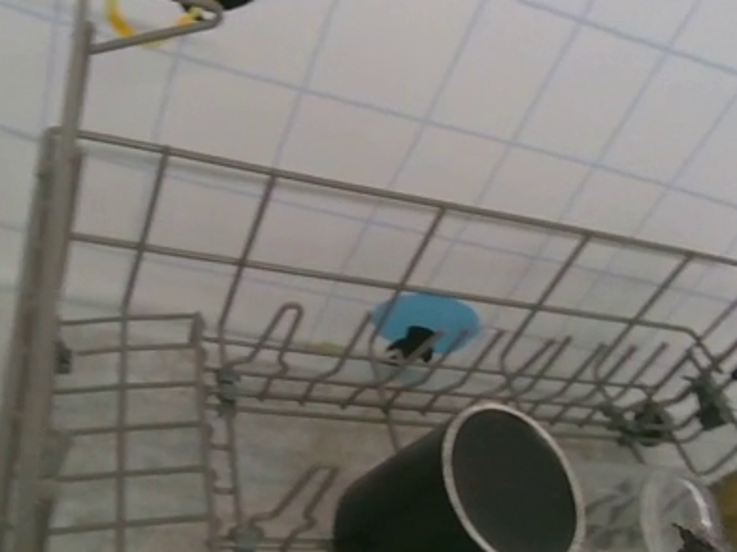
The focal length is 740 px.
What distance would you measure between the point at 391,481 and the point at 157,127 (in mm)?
261

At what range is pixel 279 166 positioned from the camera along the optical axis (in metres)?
0.486

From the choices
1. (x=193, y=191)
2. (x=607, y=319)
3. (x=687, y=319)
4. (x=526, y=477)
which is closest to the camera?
(x=526, y=477)

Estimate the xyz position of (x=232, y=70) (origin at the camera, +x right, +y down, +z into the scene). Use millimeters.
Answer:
(-81, -121, 441)

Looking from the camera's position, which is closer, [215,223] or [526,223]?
[215,223]

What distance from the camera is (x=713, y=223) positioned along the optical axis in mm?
564

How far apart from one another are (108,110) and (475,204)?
0.251m

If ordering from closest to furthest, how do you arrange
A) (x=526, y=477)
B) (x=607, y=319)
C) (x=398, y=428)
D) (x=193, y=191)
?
(x=526, y=477), (x=193, y=191), (x=398, y=428), (x=607, y=319)

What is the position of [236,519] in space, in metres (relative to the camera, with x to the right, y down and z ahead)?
(-0.076, 0.140, 0.414)

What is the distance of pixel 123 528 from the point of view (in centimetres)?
38.2

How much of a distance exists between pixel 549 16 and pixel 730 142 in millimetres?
167

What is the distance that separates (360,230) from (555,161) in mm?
138

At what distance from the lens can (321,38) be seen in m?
0.437

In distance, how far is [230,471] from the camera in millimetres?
430

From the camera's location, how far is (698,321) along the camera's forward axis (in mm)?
629

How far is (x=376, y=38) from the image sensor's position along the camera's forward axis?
44.2 cm

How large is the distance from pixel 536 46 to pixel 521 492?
267 millimetres

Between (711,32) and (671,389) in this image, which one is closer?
(711,32)

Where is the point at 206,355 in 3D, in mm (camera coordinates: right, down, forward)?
(-105, 51, 471)

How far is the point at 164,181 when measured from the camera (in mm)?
481

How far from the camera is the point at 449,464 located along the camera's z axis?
31.6cm

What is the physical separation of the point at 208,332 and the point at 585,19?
0.328 metres
